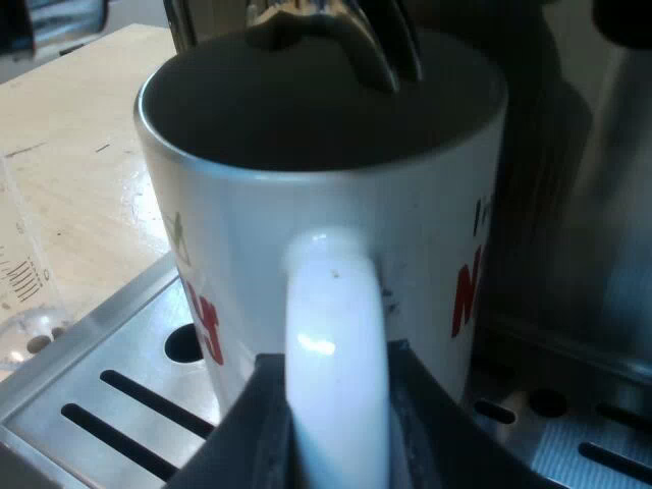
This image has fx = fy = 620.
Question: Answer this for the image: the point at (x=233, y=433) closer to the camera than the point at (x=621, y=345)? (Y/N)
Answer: Y

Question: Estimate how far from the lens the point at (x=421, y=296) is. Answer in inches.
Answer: It's about 5.2 inches away.

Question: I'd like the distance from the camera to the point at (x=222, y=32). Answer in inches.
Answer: About 7.8 inches.

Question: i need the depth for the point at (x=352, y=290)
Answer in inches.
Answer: Depth: 4.2 inches.

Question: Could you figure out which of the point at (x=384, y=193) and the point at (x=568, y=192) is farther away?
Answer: Probably the point at (x=568, y=192).

